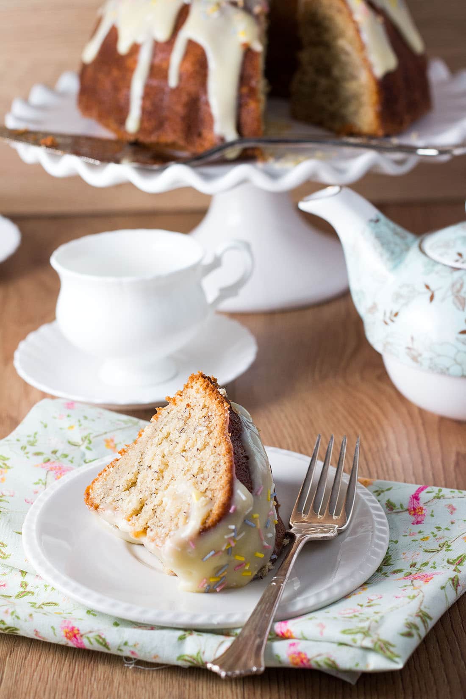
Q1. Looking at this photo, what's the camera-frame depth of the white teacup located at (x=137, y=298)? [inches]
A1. 28.6in.

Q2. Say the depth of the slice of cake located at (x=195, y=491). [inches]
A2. 20.7in.

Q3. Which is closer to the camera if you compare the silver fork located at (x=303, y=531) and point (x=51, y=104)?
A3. The silver fork located at (x=303, y=531).

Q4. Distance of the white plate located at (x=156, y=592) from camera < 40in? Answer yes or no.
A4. Yes.

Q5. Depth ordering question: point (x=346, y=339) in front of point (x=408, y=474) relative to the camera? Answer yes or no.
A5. No.

